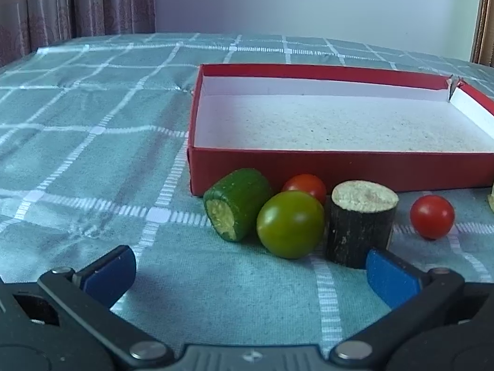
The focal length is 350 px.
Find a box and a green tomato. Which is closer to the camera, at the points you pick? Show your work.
Box: pixel (403, 130), depth ~ 31.9 cm
Green tomato: pixel (291, 220), depth ~ 16.0 cm
Depths: 16.0 < 31.9
Answer: green tomato
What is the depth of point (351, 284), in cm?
15.3
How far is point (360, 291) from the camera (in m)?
0.15
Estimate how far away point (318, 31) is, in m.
1.18
